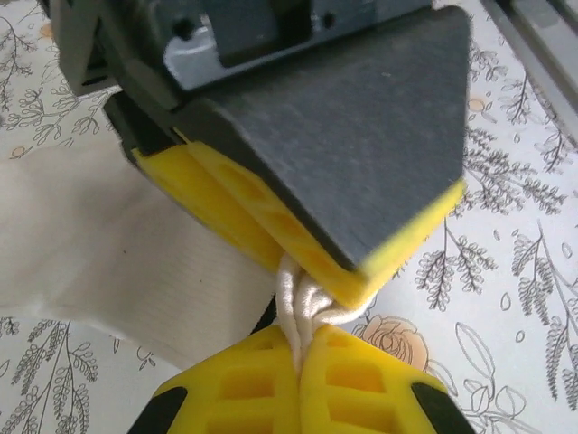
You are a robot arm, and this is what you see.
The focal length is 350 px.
<question>What's the depth of the spot at pixel (42,173) in this frame (cm)? Round it. Return JSON.</question>
<answer>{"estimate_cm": 18}</answer>
<question>What's the depth of the spot at pixel (431,151) in this frame (cm)? Round it. Return JSON.</question>
<answer>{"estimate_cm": 7}</answer>
<question>What's the depth of the spot at pixel (377,361) in this frame (cm)? Round it. Return JSON.</question>
<answer>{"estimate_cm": 7}</answer>
<question>What's the depth of the spot at pixel (51,215) in this frame (cm)? Round it. Return JSON.</question>
<answer>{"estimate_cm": 17}</answer>
<question>What's the depth of the spot at pixel (253,382) in this frame (cm)? Round it. Return JSON.</question>
<answer>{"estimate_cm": 7}</answer>
<question>What's the depth of the spot at pixel (207,364) in this frame (cm)? Round it. Return JSON.</question>
<answer>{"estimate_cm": 7}</answer>
